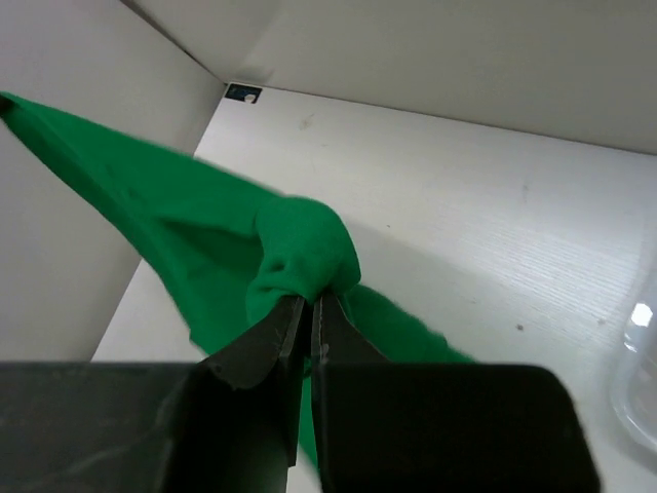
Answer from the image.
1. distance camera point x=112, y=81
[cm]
70.1 cm.
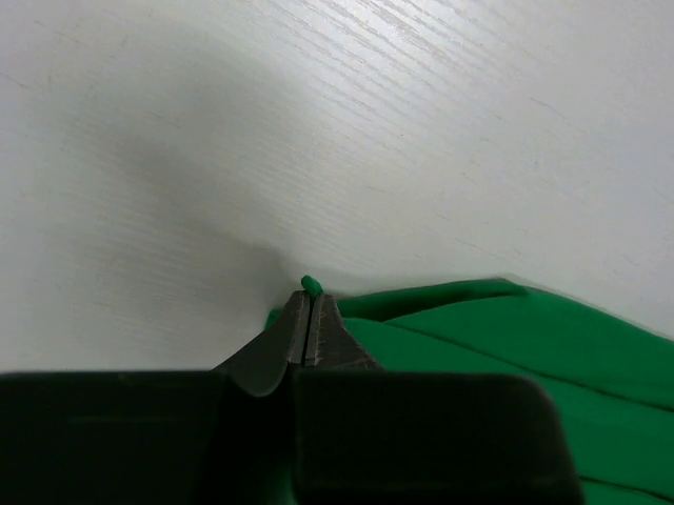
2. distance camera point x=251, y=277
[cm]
17.5 cm.
